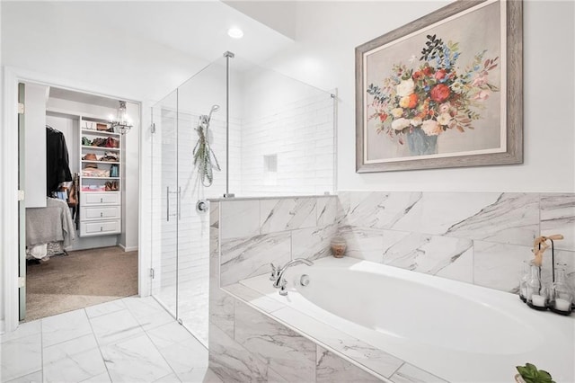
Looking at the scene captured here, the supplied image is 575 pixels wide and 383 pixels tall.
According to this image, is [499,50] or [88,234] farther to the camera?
[88,234]

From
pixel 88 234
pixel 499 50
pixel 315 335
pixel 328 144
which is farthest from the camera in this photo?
pixel 88 234

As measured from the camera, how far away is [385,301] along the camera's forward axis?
1746 millimetres

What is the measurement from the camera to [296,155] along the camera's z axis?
2.41m

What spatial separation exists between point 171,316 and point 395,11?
9.67 ft

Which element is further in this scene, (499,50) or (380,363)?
(499,50)

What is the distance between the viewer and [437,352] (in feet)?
3.08

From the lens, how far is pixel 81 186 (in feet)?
14.7

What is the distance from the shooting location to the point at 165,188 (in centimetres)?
248

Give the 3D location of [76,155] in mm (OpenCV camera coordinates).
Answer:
(-3666, -617, 4770)

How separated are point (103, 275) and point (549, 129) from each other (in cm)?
422

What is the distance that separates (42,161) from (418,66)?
13.3ft

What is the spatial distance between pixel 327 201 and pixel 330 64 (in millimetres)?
1223

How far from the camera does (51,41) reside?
2.21 m

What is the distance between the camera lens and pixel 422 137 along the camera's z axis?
1.83m

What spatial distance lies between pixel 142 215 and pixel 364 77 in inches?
92.7

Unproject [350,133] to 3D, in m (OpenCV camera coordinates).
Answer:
(0.53, -0.48, 2.27)

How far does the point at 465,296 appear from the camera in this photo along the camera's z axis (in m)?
1.47

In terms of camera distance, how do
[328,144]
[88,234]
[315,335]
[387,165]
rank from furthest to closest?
1. [88,234]
2. [328,144]
3. [387,165]
4. [315,335]

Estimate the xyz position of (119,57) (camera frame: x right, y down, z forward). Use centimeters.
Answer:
(-155, -124, 253)

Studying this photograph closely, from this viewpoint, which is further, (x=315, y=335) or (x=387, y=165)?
(x=387, y=165)

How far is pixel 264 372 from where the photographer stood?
126cm

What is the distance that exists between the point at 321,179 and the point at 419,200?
82 cm
